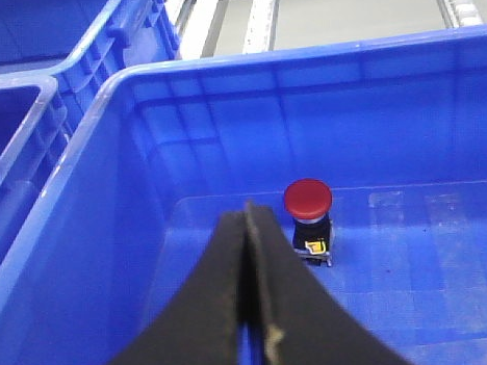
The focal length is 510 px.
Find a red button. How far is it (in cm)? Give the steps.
Position in the image: (307, 197)
Opposite edges: (284, 199), (331, 199)
Size in the image = 331 - 284 = 47 px
Physical size ≈ 3.6 cm
Depth = focal length · physical size / size in the image = 510 · 3.6 / 47 = 39.1 cm
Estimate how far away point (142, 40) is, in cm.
64.5
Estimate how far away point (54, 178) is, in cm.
35.2
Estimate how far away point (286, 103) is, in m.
0.436
